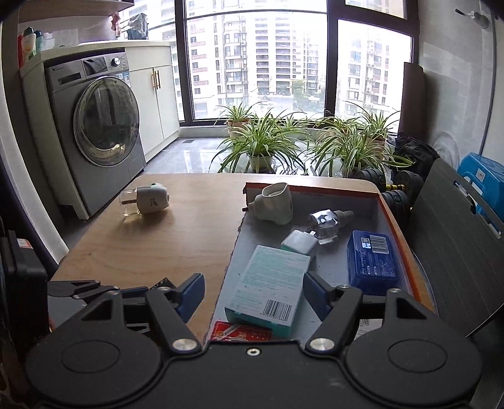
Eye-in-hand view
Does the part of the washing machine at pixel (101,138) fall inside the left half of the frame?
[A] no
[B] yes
[B]
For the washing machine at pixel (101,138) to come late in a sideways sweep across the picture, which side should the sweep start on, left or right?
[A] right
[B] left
[A]
